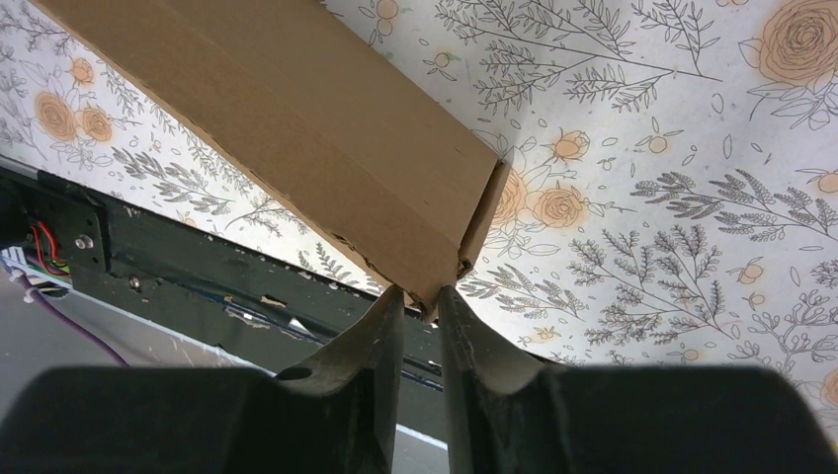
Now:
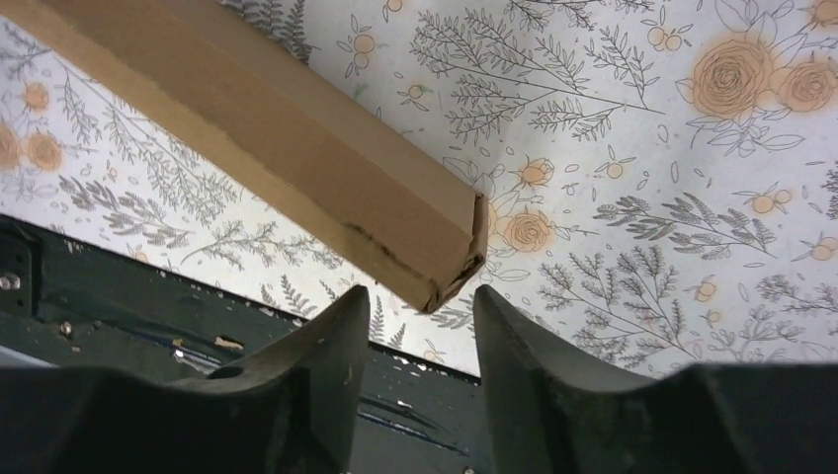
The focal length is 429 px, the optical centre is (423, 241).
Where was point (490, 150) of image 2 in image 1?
[521, 122]
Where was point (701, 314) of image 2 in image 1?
[743, 296]
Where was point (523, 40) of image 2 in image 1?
[560, 0]
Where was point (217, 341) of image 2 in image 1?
[263, 299]
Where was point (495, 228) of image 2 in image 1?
[525, 203]
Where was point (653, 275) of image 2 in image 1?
[693, 254]
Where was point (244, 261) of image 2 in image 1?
[281, 228]
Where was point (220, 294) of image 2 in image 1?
[262, 258]
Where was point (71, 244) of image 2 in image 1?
[130, 209]
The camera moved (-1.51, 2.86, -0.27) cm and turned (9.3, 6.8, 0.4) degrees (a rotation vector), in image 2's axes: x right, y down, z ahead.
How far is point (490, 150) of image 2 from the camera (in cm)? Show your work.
Match in image 1: (521, 122)
Lens distortion: small
Corrected for the turn = (521, 122) rotated by (-9.3, -6.8, -0.4) degrees = (466, 196)
Parallax in y = 196 - 150 = 46 px
Pixels from centre = 196 - 241 = -45 px
Depth = (focal length * move down - pixels from centre * move ahead) / parallax = (429 * 2.86 - (-45) * (-0.27)) / 46 = (1226.94 - 12.15) / 46 = 1214.79 / 46 = 26.4 cm
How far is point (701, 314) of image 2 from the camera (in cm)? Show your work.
Match in image 1: (743, 296)
Lens distortion: small
Corrected for the turn = (743, 296) rotated by (-9.3, -6.8, -0.4) degrees = (679, 360)
Parallax in y = 360 - 314 = 46 px
Pixels from centre = 360 - 241 = 119 px
Depth = (focal length * move down - pixels from centre * move ahead) / parallax = (429 * 2.86 - 119 * (-0.27)) / 46 = (1226.94 - (-32.13)) / 46 = 1259.07 / 46 = 27.4 cm
